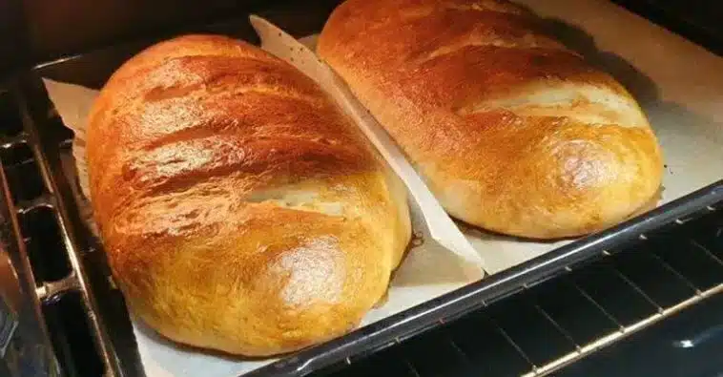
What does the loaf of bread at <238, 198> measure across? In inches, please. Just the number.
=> 8.1
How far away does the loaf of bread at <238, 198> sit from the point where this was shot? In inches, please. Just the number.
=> 35.8
